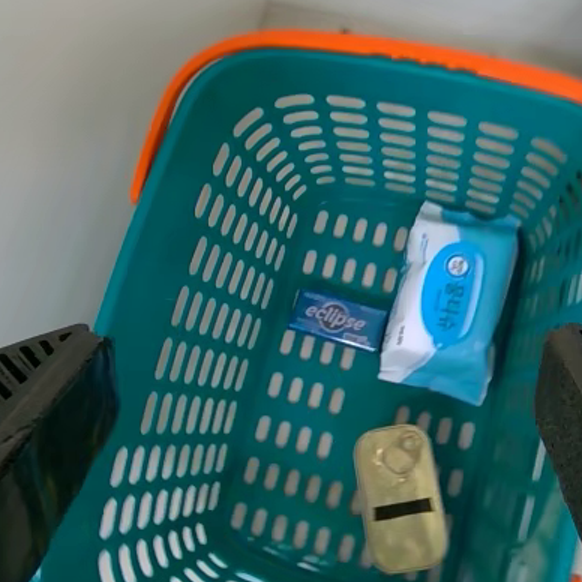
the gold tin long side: 4.0 inches
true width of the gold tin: 2.2 inches
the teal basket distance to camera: 13.3 inches
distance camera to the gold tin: 16.3 inches
